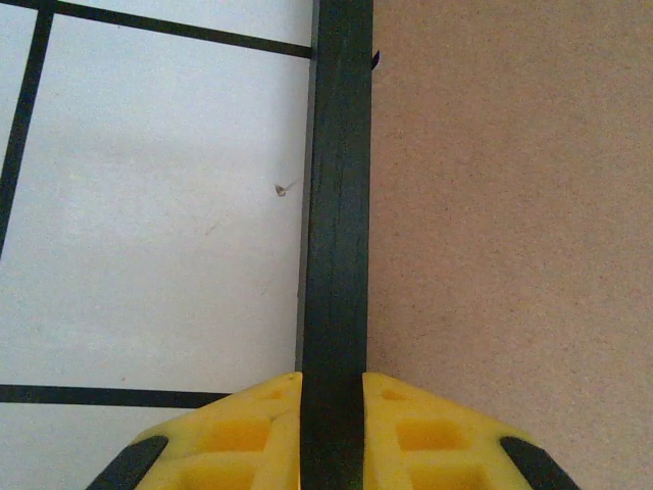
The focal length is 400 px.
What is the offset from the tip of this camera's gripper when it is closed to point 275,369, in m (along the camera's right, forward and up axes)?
(-0.014, 0.010, 0.003)

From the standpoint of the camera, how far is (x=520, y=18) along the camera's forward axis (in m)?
0.137

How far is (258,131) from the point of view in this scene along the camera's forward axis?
0.114m

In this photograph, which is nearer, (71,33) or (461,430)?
(461,430)

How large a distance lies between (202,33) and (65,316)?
0.280 ft

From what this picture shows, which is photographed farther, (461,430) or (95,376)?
(95,376)

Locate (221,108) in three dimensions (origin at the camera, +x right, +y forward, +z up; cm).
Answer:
(-2.9, 11.3, 3.9)

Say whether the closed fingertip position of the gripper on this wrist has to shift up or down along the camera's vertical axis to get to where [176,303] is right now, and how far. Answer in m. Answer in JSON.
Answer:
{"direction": "up", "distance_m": 0.020}

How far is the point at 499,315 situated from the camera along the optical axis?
4.63 inches

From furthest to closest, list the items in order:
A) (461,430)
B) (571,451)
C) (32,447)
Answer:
(571,451)
(32,447)
(461,430)

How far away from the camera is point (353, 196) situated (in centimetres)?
10.1

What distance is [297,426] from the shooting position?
6.8 cm

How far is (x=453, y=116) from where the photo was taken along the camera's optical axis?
4.95 inches

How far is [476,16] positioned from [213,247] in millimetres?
115

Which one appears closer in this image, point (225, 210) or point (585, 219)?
point (225, 210)

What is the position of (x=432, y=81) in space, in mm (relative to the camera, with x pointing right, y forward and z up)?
(34, 127, 52)

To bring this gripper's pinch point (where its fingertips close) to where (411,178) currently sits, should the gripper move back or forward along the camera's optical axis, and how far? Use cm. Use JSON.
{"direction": "forward", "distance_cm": 2.6}

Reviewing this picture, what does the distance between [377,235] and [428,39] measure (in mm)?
68

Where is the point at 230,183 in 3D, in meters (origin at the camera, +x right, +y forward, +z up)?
(-0.026, 0.110, 0.017)

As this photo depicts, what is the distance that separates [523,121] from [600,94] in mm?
34

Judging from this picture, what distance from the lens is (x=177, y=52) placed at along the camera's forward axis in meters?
0.113

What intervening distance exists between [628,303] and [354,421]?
0.099 meters

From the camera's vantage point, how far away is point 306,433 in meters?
0.087

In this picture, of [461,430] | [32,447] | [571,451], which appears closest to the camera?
[461,430]

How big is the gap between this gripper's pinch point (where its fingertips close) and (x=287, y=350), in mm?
18

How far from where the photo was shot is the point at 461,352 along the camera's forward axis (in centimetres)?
11.4

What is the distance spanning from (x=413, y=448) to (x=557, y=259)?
83 mm
